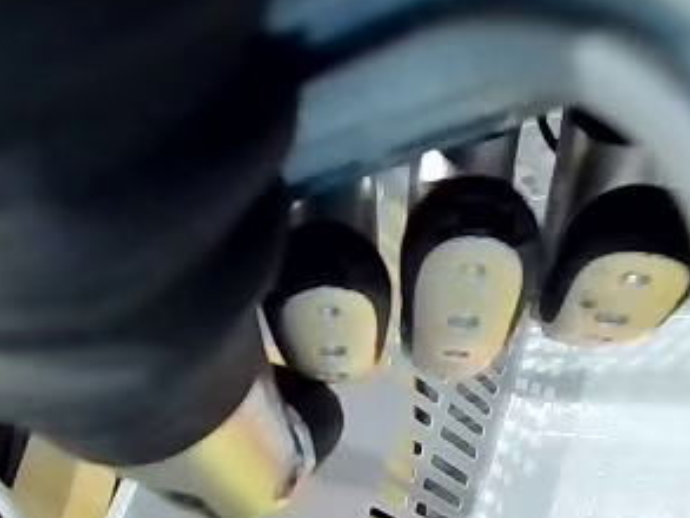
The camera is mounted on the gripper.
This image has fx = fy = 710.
The range from the camera to point (x=182, y=439) is 3 in.
The distance separating point (x=177, y=276) and point (x=399, y=121) is roughly 1 in.
Along the viewing axis, point (x=688, y=507) lies beyond point (x=177, y=276) by 10 in.
From where the picture was taken, point (x=465, y=474) is about 15 in away.
Point (x=688, y=507) and point (x=182, y=439) sit about 12 in from each other.
Measured from the camera, point (x=373, y=154) is 3 in away.
Point (x=399, y=121) appears at a camera distance of 3 in.
Point (x=373, y=154) lies at a distance from point (x=465, y=474) of about 13 in.
